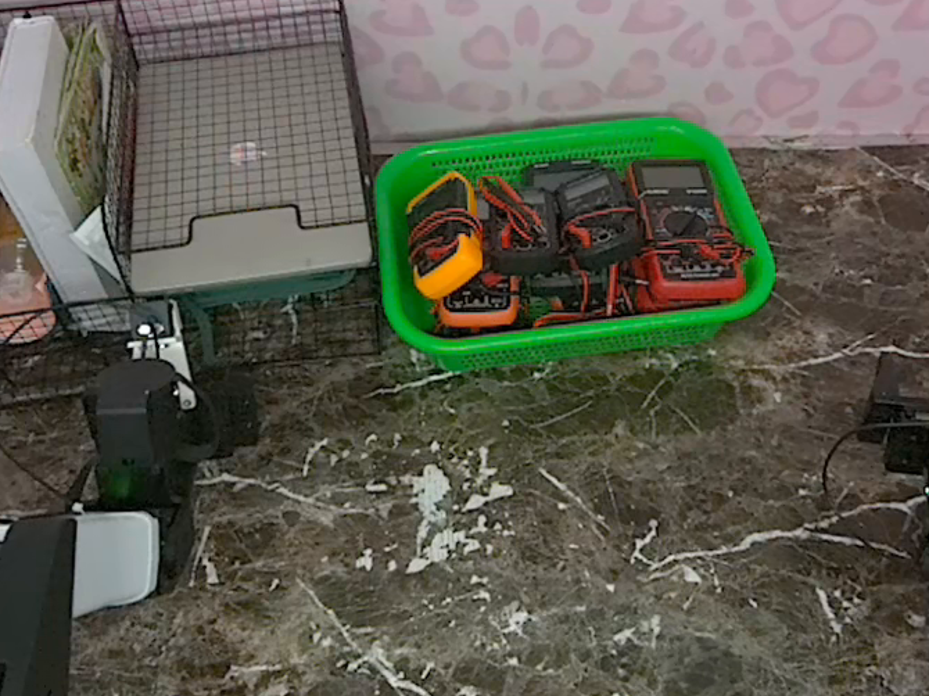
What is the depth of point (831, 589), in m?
0.896
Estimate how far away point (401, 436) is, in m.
0.992
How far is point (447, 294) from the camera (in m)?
0.974
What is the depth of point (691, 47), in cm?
117.1
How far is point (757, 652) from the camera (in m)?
0.862
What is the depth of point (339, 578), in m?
0.905
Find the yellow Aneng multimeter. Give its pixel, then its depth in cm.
(445, 228), 97.4 cm
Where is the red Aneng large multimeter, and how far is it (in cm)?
(682, 250), 99.4 cm
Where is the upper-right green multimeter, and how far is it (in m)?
(578, 215), 1.003 m
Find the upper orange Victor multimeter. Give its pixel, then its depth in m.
(488, 304), 0.990 m
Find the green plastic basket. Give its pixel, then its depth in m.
(501, 247), 0.971 m
